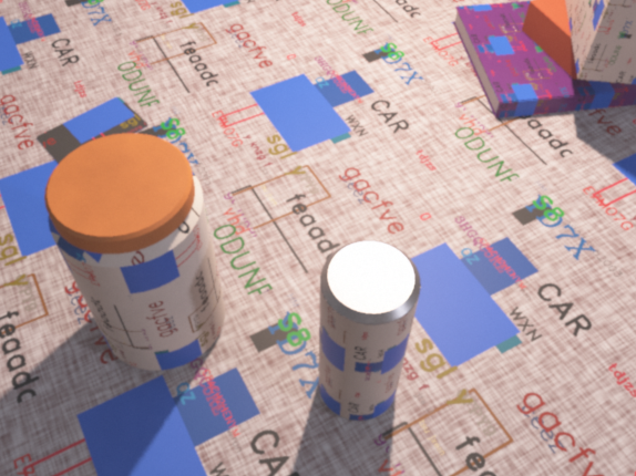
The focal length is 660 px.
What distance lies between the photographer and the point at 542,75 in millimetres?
624

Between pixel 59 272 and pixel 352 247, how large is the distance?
26.5 centimetres

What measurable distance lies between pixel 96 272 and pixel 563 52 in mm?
479

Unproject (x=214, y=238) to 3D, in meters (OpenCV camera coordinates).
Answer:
(-0.083, 0.000, 0.528)

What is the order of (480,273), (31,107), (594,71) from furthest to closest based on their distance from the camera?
(31,107)
(594,71)
(480,273)

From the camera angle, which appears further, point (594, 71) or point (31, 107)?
point (31, 107)

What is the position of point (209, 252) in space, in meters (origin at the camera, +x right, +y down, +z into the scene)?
(-0.067, 0.009, 0.409)

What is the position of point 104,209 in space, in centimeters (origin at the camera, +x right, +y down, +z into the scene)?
(-11.4, -1.5, 35.2)

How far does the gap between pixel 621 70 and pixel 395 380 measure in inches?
13.49

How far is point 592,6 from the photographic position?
549mm

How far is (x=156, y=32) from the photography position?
692 millimetres

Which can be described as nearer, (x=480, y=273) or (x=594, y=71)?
(x=480, y=273)

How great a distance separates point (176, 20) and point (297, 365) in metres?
0.427

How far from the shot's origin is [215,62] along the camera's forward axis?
663 millimetres

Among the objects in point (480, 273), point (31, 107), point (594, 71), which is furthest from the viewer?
point (31, 107)

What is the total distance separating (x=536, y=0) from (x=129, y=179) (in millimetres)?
464

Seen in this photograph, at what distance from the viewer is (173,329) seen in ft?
1.364

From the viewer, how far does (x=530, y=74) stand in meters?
0.624

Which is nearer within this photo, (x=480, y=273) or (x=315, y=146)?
(x=480, y=273)

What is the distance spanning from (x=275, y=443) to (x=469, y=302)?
176 mm

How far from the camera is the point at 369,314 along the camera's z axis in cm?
33.2

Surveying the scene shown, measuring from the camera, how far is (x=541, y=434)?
43.2 centimetres

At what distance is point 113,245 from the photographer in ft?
1.127
